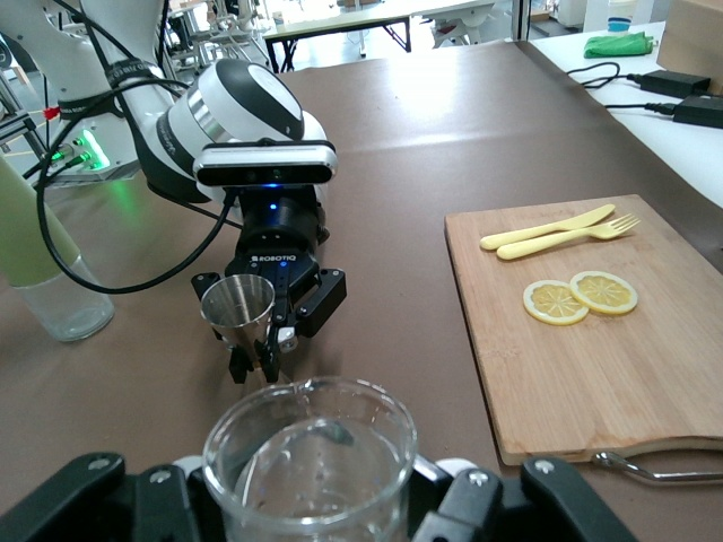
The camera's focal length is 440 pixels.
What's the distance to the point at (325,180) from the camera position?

It's roughly 34.7 cm from the lens.

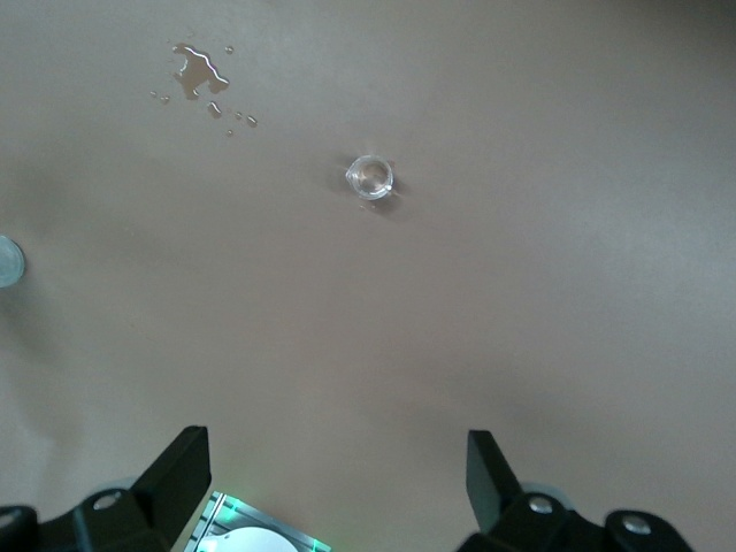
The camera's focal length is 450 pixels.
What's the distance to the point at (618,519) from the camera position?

It's roughly 10.0 cm from the lens.

